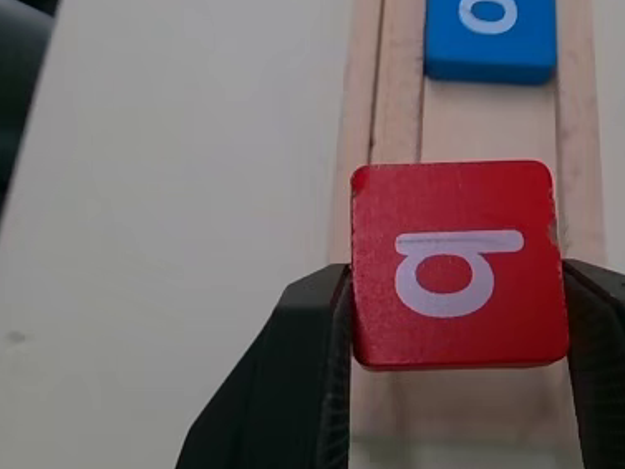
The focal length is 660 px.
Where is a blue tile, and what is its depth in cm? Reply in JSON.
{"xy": [489, 9], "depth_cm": 15.5}
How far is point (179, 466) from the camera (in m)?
0.06
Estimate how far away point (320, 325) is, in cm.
7.9
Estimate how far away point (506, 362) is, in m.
0.09
